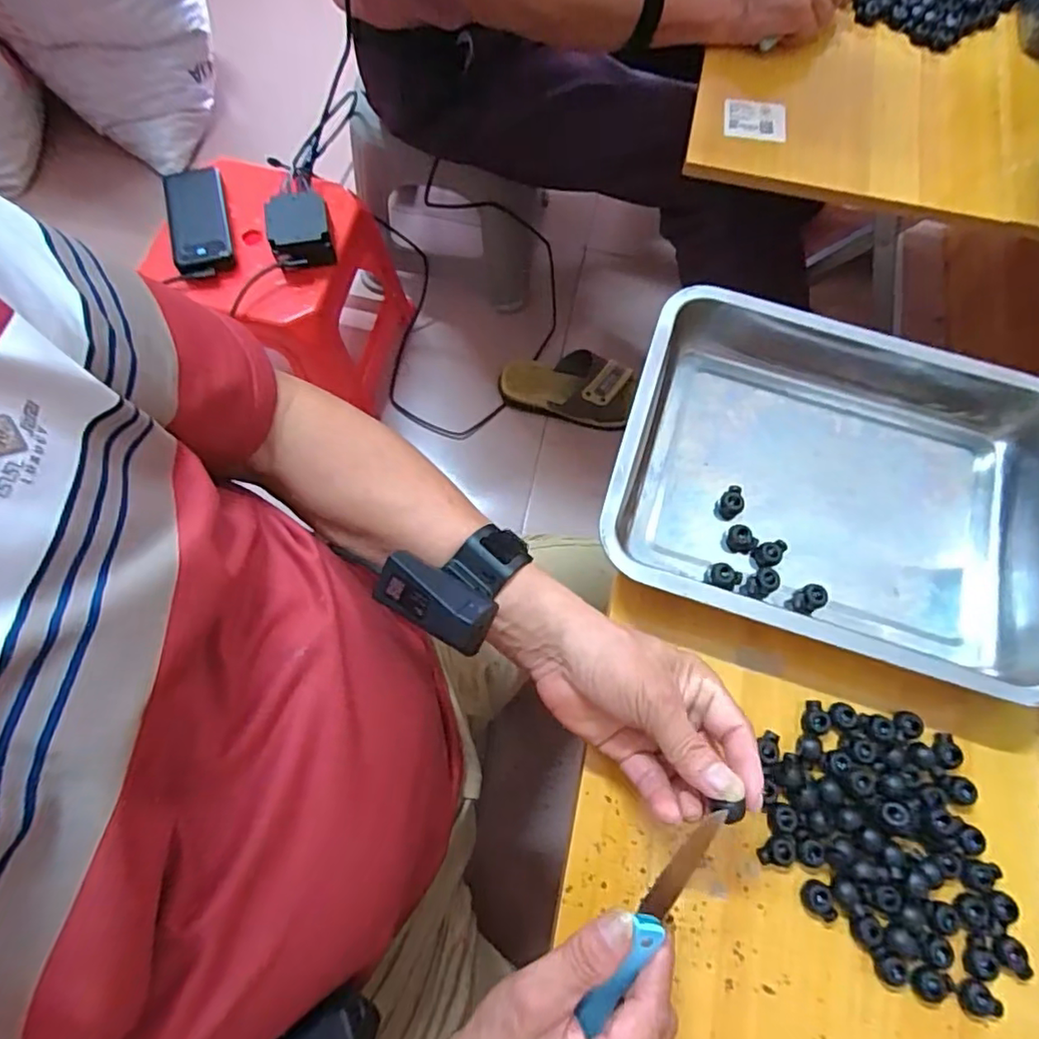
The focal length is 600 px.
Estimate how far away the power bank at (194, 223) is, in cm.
77.3
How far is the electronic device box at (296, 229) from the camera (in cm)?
76.6
